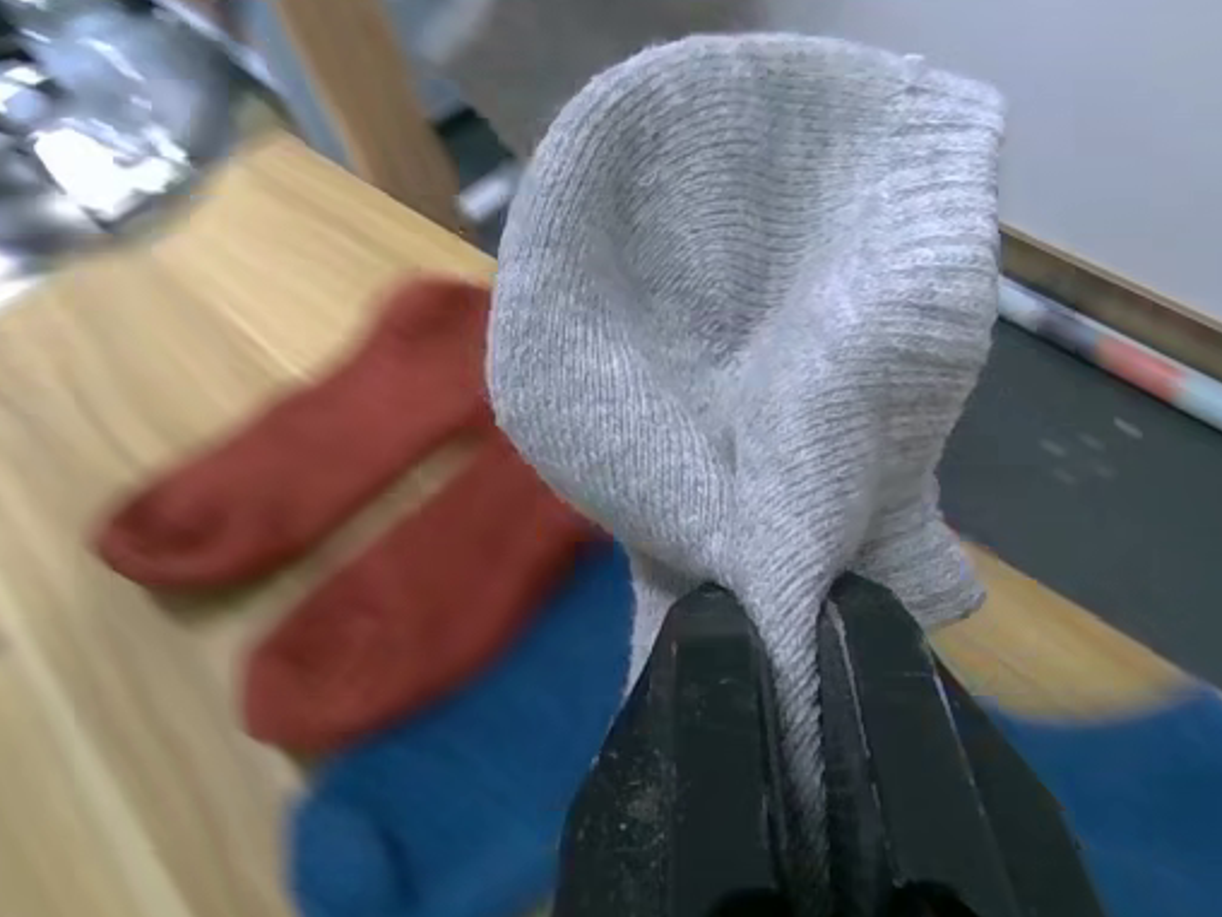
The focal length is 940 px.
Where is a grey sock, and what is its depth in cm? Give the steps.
Pixel: (746, 287)
Endpoints: (515, 445), (934, 466)
Span in the image = √((934 - 515)² + (466 - 445)²) = 420 px
True span ≈ 4.6 cm
Depth = focal length × true span / span in the image = 940 × 4.6 / 420 = 10.3 cm
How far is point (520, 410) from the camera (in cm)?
10.0
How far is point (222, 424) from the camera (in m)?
0.402
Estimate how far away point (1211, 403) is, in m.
1.121
